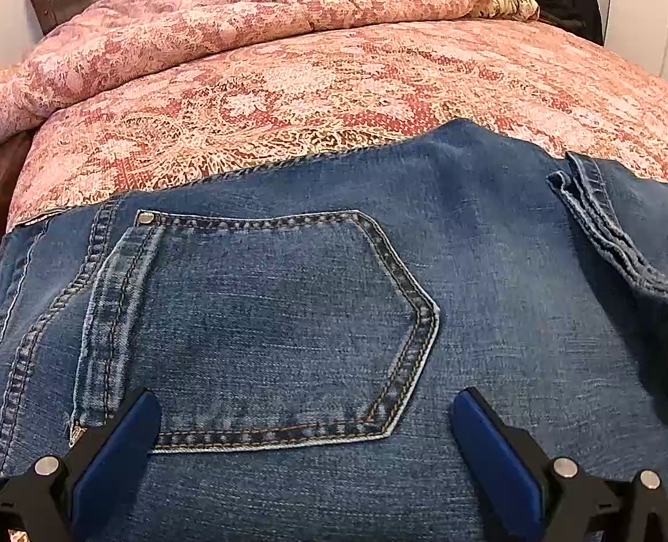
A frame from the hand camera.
camera-to-surface at (x=206, y=294) distance: 0.13 m.
depth gap the surface at (x=366, y=20) vs the surface at (x=230, y=531): 0.55 m.
pixel of the pink floral quilt: (x=212, y=23)
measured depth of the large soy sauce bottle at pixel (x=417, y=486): No large soy sauce bottle in view.
lens-to-bedspread at pixel (x=362, y=86) distance: 0.34 m.
